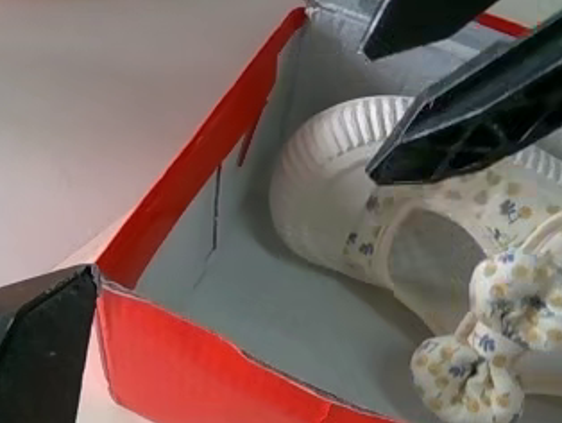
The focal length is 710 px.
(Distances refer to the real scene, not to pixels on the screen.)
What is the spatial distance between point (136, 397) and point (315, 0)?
0.480ft

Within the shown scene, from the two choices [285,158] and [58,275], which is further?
[285,158]

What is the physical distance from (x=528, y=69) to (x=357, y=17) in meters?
0.10

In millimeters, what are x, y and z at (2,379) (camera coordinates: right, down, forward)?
(-28, 17, 68)

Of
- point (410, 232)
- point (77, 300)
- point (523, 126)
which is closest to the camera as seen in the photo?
point (77, 300)

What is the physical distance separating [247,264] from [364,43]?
8.5 centimetres

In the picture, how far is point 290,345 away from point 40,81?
6.36 inches

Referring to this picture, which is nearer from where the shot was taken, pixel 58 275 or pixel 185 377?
pixel 58 275

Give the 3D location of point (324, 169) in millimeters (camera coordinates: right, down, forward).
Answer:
(14, -13, 224)

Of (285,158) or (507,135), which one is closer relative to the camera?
(507,135)

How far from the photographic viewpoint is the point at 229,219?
0.25 m

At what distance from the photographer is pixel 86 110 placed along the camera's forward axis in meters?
0.29

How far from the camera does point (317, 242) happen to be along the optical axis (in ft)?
0.77

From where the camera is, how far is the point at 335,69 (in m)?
0.26

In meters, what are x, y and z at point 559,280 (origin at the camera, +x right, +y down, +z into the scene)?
(0.077, 0.019, 0.194)

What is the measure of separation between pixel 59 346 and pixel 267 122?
0.562 feet

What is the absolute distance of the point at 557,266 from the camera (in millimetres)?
197

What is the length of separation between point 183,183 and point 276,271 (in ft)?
0.21

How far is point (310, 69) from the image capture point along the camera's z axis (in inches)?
10.26

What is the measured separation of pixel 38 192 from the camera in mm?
262

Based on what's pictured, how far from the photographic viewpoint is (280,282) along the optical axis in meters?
0.24

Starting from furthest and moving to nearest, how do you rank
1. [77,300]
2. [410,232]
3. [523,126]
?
[410,232], [523,126], [77,300]

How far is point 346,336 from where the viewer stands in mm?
232
